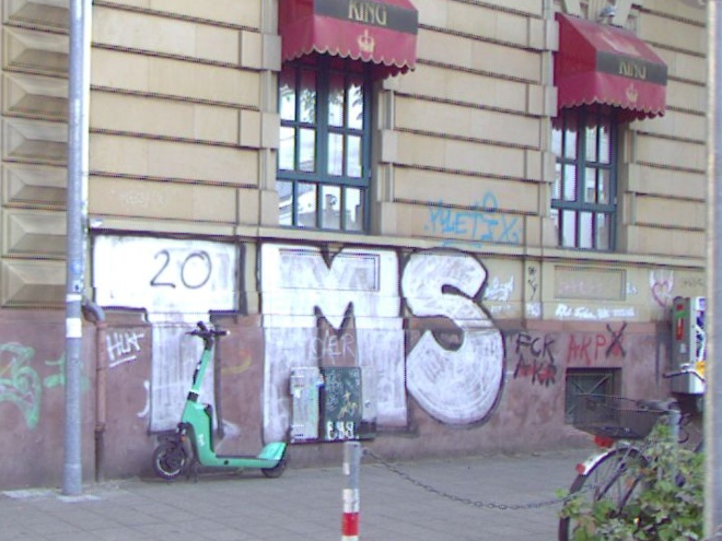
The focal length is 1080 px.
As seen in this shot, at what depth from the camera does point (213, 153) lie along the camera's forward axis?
29.8 ft

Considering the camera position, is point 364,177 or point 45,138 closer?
point 45,138

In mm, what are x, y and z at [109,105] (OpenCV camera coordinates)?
(-1972, -1254, 8371)

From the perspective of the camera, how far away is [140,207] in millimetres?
8553

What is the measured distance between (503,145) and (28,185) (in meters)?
5.27

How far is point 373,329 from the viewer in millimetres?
10022

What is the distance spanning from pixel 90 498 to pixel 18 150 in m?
2.54

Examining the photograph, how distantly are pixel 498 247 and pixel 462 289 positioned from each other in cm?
66

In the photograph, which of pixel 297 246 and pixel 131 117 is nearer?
pixel 131 117

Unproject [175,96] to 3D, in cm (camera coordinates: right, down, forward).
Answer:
(-153, -137, 883)

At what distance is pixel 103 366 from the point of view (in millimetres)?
8183

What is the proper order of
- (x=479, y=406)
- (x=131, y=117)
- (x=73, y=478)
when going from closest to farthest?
(x=73, y=478)
(x=131, y=117)
(x=479, y=406)

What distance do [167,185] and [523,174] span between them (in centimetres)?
421

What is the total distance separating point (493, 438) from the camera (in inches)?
435

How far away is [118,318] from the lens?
8.28 m

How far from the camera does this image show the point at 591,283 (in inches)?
479

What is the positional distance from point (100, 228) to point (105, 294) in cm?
50

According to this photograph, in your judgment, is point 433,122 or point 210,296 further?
point 433,122

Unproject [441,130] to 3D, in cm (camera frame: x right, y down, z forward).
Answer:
(73, -128, 1076)

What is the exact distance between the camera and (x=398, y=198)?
407 inches

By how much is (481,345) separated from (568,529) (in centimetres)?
517

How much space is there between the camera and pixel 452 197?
428 inches

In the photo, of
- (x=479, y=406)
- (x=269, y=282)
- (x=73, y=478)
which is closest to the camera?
(x=73, y=478)
